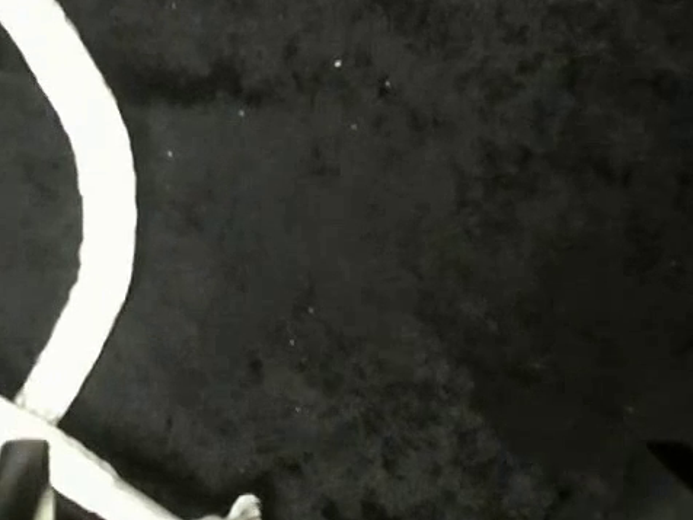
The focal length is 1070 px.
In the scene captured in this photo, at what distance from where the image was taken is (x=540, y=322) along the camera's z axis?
27.6cm

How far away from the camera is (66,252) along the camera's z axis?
0.916 ft

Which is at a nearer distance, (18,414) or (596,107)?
(596,107)

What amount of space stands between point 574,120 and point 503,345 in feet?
0.187

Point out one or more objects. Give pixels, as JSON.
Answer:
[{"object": "white rope", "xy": [93, 149]}]

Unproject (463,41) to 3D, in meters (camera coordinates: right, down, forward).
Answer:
(0.026, -0.050, 0.262)

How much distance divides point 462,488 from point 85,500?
0.337ft

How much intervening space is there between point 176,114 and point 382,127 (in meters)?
0.051

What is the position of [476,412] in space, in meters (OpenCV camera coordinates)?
(0.032, 0.039, 0.282)

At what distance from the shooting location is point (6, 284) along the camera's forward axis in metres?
0.282

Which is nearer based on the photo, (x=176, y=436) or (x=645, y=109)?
(x=645, y=109)

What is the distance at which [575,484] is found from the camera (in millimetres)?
285

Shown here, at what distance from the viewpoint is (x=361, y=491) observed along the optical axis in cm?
29.0

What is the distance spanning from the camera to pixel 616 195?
0.882ft

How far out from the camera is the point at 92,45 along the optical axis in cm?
26.7

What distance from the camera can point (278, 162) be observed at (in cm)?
27.1

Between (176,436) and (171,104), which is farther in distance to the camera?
(176,436)

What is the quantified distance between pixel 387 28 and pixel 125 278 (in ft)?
0.296
